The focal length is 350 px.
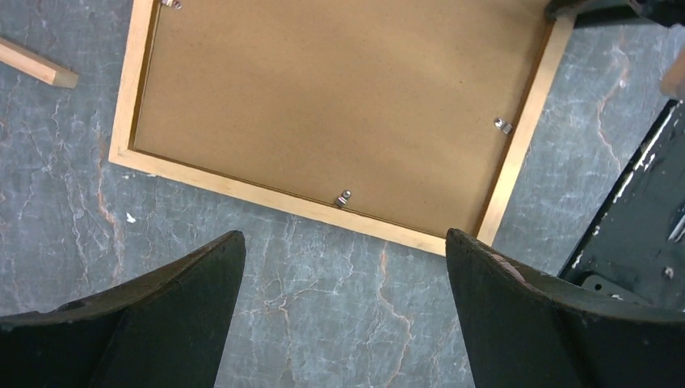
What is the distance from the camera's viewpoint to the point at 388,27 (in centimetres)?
28.3

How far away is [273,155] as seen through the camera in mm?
302

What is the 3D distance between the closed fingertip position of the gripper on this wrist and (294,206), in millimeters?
153

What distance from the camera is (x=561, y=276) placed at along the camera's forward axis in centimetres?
32.6

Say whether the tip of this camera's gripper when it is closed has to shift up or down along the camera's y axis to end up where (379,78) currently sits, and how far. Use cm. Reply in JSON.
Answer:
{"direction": "up", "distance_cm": 11.5}

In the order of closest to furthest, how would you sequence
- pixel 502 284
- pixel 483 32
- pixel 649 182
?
pixel 502 284 < pixel 483 32 < pixel 649 182

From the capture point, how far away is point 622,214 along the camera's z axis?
1.025 ft

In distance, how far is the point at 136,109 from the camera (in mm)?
277

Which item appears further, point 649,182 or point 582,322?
point 649,182

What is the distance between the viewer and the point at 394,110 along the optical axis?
29.4cm

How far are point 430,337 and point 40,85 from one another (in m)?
0.42

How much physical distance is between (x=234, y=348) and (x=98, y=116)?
0.25m

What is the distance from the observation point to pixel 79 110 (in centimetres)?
30.3

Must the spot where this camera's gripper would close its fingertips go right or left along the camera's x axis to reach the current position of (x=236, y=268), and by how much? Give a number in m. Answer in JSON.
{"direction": "left", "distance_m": 0.042}

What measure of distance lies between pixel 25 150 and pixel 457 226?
0.39 metres

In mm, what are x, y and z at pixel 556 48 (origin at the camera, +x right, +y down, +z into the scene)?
(167, -117, 277)

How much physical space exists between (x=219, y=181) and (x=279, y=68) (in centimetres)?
10.7

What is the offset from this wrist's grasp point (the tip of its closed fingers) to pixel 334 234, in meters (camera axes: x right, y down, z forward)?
(-0.010, 0.018, 0.171)

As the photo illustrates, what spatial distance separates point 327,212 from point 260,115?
0.10 m

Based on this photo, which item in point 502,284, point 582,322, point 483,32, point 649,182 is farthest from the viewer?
point 649,182

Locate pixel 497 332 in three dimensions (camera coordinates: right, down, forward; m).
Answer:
(0.042, 0.039, 0.099)

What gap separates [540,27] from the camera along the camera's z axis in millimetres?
282

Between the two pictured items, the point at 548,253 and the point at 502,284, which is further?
the point at 548,253

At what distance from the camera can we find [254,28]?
0.29 metres

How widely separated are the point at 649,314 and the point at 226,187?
11.08 inches

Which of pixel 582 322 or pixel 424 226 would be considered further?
pixel 424 226

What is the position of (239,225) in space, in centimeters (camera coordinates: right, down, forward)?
(-10.0, 2.8, 32.0)
